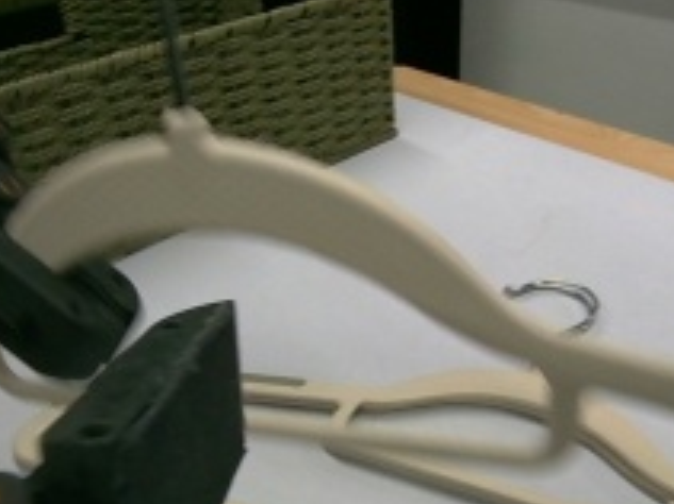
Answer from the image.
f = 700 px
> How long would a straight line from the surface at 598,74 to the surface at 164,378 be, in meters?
1.660
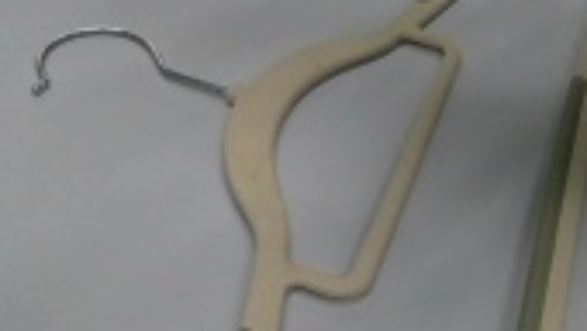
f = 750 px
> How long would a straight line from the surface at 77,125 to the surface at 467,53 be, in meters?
0.166
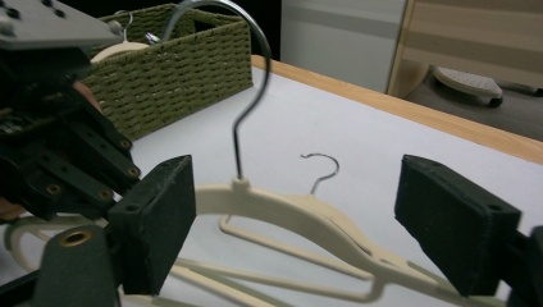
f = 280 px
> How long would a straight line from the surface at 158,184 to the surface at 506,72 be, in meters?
1.478
